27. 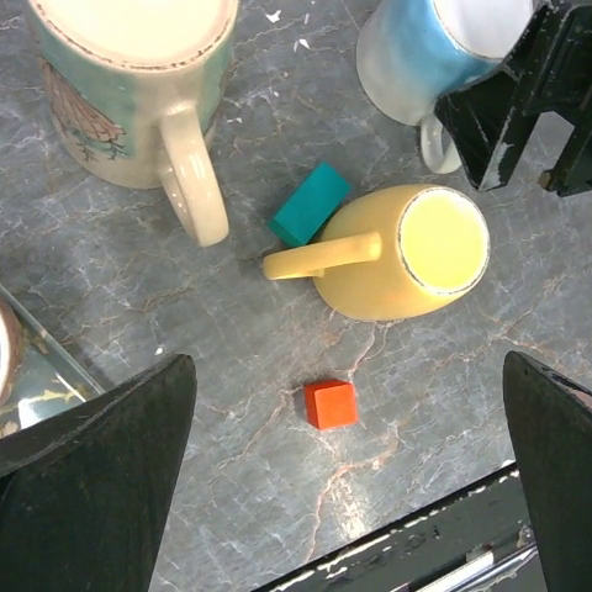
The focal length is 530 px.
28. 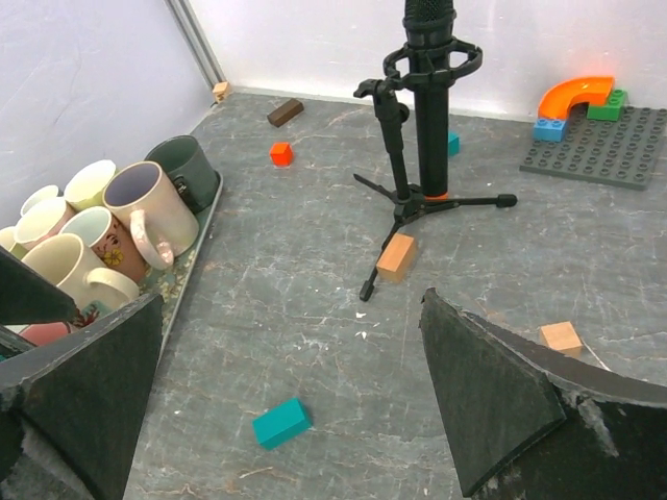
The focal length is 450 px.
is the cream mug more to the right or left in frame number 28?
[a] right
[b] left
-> b
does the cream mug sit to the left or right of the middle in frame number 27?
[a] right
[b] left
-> a
